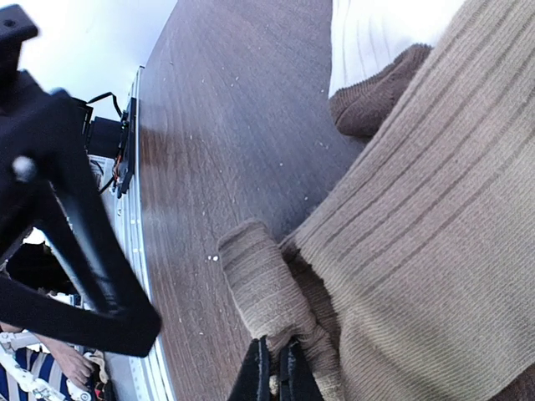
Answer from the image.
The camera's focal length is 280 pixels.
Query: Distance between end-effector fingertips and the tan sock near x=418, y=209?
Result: around 2.7 inches
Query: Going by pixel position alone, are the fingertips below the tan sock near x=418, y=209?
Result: yes
